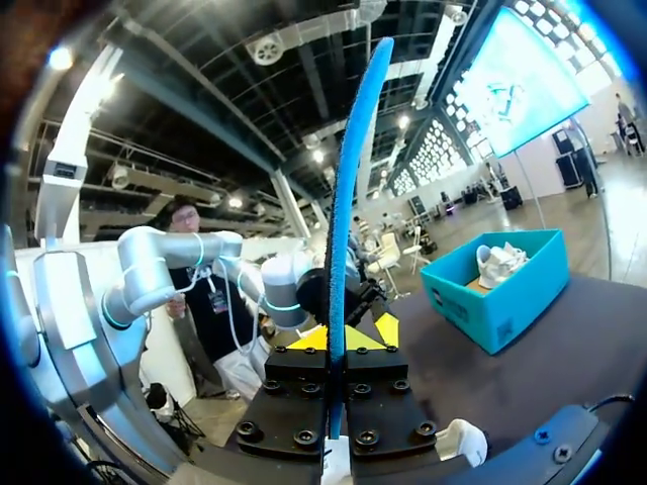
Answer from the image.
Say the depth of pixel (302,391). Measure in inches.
2.4 in from the camera.
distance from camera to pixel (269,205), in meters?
I'd say 7.564 m.
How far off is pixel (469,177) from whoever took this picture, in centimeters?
Looks like 575.2 cm.
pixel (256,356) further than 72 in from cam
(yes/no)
No.
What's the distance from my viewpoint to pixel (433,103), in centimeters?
Around 565.6 cm.
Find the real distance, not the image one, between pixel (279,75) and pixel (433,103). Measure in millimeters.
5260 mm
